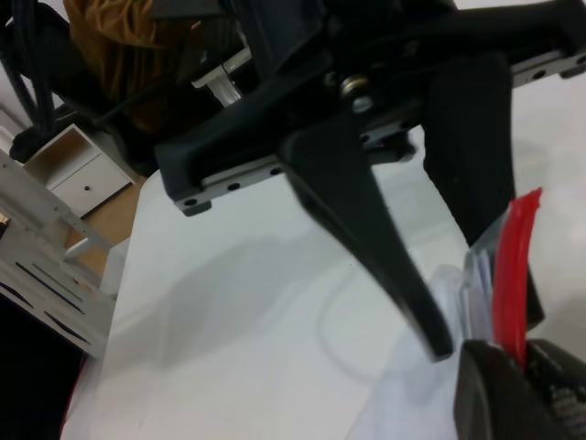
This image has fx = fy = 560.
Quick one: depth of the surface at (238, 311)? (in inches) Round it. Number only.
18
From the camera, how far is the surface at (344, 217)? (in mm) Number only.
151
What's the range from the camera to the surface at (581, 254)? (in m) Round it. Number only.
0.31
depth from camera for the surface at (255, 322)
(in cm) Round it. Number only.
44
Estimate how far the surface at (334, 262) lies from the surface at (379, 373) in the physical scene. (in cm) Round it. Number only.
11
